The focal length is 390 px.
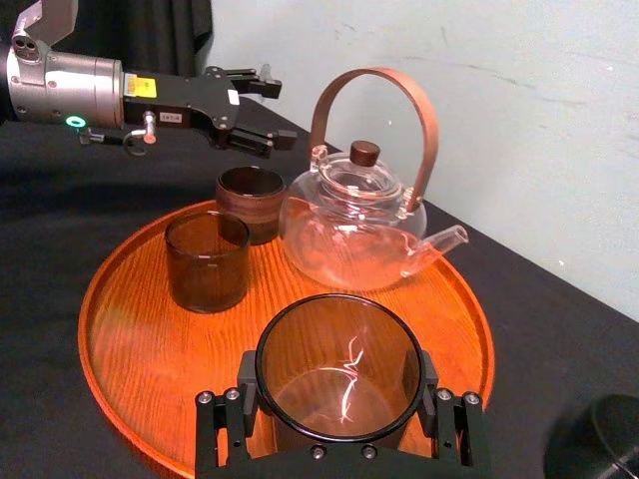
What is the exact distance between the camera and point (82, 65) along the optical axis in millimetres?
311

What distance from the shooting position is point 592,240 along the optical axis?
1.390ft

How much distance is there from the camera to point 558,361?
33.7cm

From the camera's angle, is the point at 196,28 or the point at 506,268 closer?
the point at 506,268

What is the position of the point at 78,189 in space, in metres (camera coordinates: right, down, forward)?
(-0.289, -0.067, 0.463)

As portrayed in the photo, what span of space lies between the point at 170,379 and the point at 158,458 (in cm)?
6.3

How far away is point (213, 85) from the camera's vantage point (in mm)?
372

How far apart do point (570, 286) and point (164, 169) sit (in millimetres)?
525

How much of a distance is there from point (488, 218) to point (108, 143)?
0.45 metres

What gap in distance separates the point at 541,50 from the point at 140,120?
0.41 metres

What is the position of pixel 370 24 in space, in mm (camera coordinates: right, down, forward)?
(72, -326, 574)

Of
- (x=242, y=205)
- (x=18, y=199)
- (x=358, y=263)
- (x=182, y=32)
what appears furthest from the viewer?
(x=182, y=32)

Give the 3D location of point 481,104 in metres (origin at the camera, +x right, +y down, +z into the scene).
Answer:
(0.196, -0.173, 0.478)

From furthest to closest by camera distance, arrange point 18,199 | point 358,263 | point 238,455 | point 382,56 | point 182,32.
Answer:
point 182,32 → point 382,56 → point 18,199 → point 358,263 → point 238,455

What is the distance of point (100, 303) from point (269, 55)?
645mm

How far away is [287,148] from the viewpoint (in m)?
0.38

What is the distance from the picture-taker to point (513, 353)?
13.29 inches

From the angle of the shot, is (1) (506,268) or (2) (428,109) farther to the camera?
(1) (506,268)

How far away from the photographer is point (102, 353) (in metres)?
0.28

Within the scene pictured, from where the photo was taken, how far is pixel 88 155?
53.8 centimetres

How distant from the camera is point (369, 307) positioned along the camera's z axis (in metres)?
0.19

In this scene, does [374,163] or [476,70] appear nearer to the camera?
[374,163]

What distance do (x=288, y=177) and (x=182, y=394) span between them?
1.203ft
